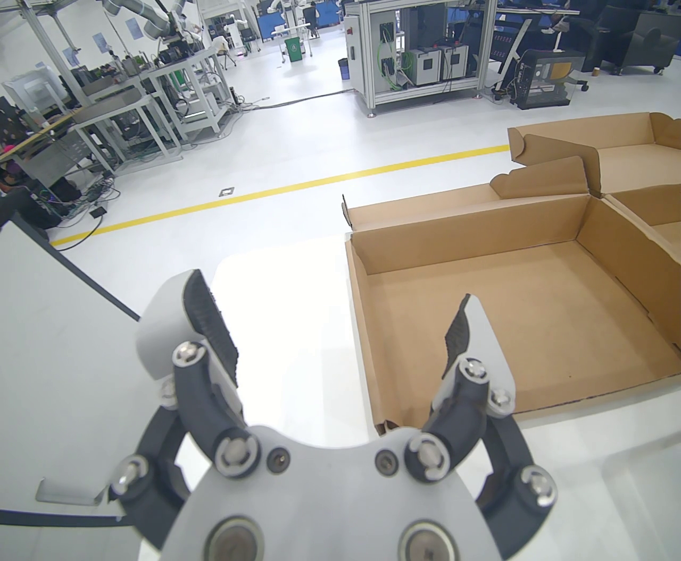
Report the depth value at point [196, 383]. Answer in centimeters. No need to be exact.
Approximately 7 centimeters
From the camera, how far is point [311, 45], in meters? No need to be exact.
Approximately 4.97 meters
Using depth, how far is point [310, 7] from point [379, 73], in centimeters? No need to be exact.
Approximately 397 centimeters
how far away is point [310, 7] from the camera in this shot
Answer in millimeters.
Approximately 4550 millimeters
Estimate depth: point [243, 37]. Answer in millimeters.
Approximately 5186 millimeters
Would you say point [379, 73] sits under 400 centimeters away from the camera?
Yes
